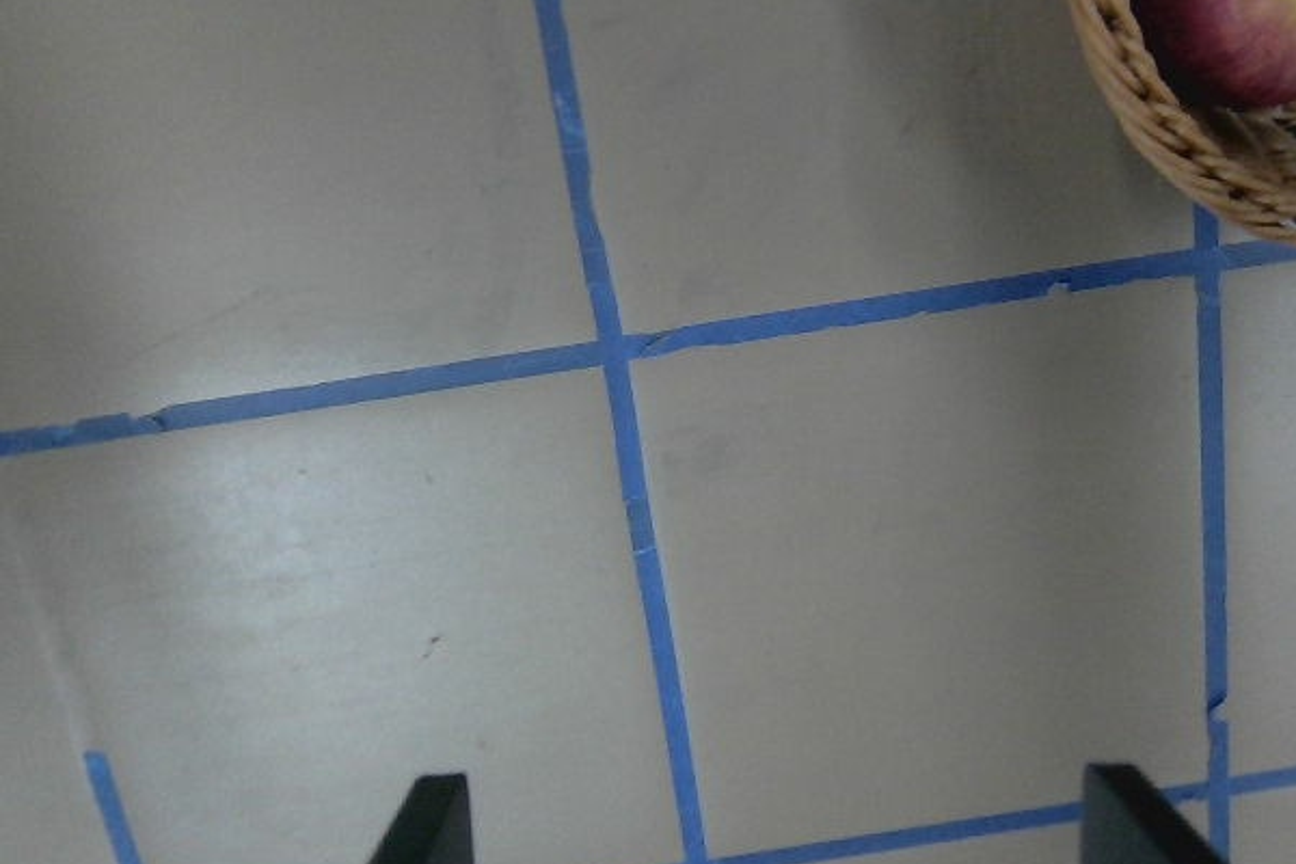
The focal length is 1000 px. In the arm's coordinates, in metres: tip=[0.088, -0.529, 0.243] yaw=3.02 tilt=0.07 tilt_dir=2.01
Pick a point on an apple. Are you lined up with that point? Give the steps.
Apple: pixel (1256, 3)
Where the gripper would land: (702, 468)
Offset right in the image ≈ 0.167 m
Offset up in the image ≈ 0.156 m
Image right, in the arm's axes = (cos(yaw), sin(yaw)) = (cos(3.02), sin(3.02)) = (-0.993, 0.121)
Image up, in the arm's axes = (-sin(yaw), cos(yaw)) = (-0.121, -0.993)
Move = offset right × image right + offset up × image up = 0.167 × (-0.993, 0.121) + 0.156 × (-0.121, -0.993) = (-0.185, -0.135) m
Target = tip + move = (0.088, -0.529) + (-0.185, -0.135) = (-0.097, -0.664) m
Length of the move = √((-0.185)² + (-0.135)²) = 0.229 m
Lined up (within 0.02 m)? 0.229 ≥ 0.02, so no
